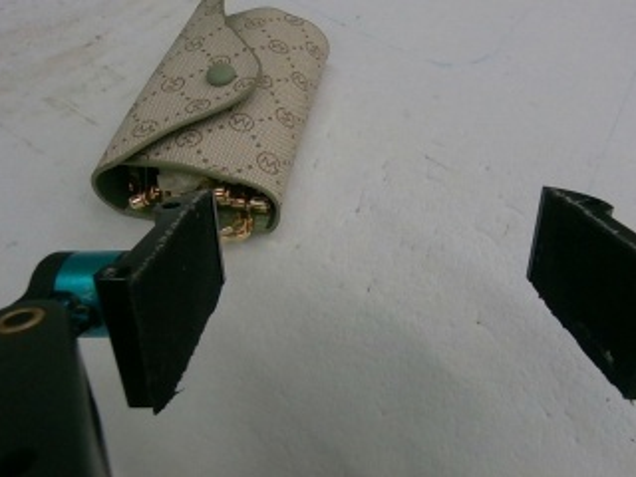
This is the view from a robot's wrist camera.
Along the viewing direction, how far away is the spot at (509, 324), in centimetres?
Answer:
13.9 cm.
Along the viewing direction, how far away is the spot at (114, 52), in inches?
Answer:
8.2 in.
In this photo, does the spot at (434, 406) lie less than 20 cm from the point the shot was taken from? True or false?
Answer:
True.
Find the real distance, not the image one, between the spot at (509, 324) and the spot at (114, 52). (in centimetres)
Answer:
20.9 cm.
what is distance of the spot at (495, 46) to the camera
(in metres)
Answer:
0.234 m.
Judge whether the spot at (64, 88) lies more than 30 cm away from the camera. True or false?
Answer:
False.
